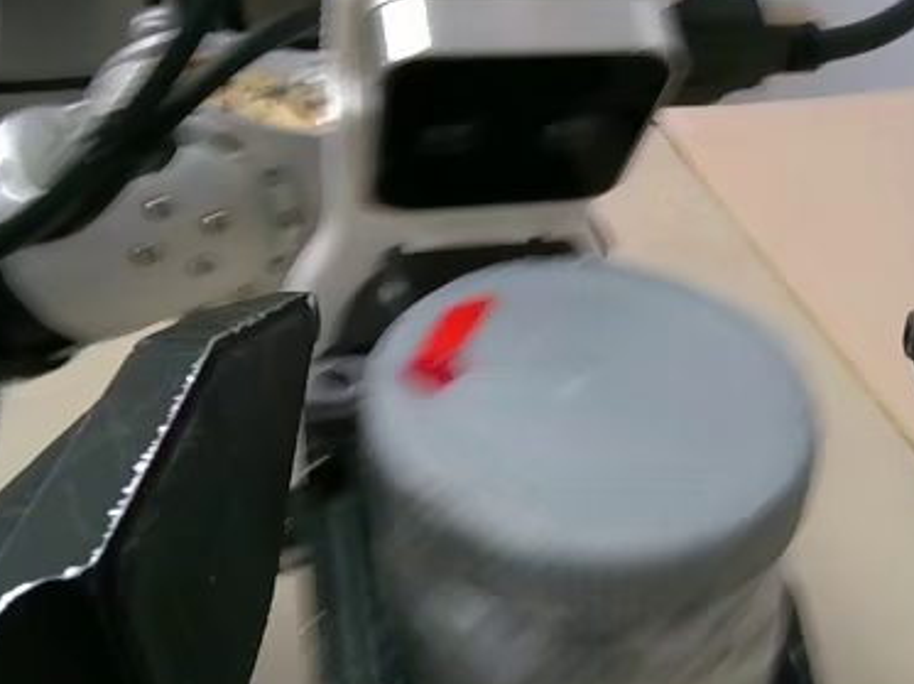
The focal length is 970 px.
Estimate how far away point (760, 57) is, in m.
0.152
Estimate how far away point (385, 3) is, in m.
0.127
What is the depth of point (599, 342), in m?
0.111
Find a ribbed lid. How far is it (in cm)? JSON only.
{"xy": [604, 440], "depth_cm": 9.4}
